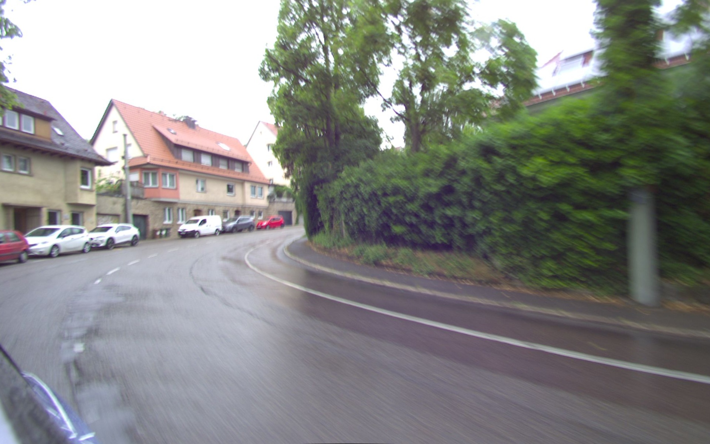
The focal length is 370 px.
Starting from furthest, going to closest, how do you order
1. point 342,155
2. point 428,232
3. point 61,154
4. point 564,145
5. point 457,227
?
point 61,154
point 342,155
point 428,232
point 457,227
point 564,145

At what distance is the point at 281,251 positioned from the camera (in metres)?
19.0

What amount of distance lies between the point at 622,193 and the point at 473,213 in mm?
3111

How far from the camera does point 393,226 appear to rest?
1269cm

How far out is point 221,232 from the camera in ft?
121

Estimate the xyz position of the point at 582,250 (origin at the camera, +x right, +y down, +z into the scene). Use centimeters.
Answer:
(470, 59, 743)

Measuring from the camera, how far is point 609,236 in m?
7.15

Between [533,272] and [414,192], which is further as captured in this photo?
[414,192]

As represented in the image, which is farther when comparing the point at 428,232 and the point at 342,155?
the point at 342,155

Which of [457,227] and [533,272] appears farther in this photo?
[457,227]

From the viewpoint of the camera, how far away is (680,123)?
249 inches

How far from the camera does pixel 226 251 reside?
19.9 meters

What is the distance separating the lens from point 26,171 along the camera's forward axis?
21.8 meters

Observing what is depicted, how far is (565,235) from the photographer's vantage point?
24.6ft

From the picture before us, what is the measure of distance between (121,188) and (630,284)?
33.3 meters

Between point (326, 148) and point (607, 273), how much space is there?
11982 mm

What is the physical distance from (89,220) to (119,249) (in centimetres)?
439

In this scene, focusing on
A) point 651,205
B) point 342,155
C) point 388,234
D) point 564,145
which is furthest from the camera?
point 342,155

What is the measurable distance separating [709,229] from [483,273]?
13.6ft

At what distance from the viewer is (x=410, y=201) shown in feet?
38.6

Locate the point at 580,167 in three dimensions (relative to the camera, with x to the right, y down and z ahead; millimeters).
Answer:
(4549, -1014, 7287)

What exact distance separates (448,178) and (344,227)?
701 centimetres

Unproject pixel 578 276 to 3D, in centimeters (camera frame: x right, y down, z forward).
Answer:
(475, 113, 765)
